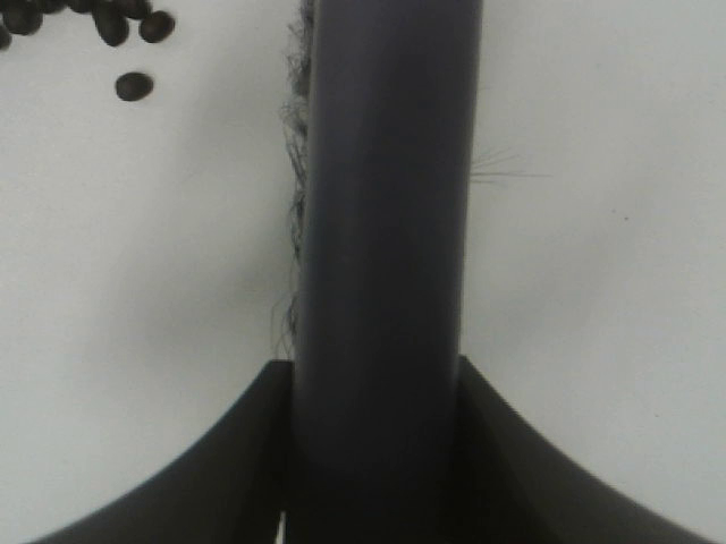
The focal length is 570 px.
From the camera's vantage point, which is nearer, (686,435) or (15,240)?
(15,240)

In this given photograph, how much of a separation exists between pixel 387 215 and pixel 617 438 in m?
0.179

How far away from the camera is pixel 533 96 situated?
0.186 m

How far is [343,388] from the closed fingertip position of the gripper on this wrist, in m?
0.027

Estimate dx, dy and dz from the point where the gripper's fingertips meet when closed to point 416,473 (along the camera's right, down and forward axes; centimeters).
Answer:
(0.9, 0.5, -2.6)

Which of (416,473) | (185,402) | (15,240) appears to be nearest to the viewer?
(416,473)

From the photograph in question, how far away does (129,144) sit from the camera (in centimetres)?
15.8

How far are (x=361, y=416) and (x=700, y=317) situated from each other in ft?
0.602

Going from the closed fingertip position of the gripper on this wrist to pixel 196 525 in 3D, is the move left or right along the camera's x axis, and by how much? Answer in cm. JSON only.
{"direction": "left", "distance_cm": 1.9}

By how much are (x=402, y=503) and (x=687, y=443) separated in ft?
0.632

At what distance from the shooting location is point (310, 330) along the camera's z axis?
3.91 inches

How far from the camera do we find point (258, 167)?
0.167 meters

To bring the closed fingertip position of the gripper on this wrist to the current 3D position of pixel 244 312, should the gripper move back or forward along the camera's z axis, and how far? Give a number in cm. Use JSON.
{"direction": "forward", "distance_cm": 5.5}

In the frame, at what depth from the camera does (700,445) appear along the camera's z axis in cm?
23.6

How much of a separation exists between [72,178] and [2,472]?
0.290ft

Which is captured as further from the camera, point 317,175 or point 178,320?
point 178,320

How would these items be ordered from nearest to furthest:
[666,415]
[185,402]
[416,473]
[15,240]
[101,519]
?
[101,519] < [416,473] < [15,240] < [185,402] < [666,415]

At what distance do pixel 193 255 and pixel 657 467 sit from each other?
7.89 inches

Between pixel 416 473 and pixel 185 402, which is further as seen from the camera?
pixel 185 402

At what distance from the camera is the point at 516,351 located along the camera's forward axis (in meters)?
0.204

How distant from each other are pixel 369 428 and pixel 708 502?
0.736ft

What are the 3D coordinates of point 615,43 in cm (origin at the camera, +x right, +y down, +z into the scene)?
(8.4, -6.9, 19.0)

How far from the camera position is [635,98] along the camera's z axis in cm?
19.6

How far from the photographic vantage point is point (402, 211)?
0.094 meters

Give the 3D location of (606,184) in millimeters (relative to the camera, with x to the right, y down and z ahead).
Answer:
(85, -24, 200)

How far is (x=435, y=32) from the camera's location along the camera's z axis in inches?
3.82

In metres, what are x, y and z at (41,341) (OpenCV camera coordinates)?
(-0.091, 0.025, 0.162)
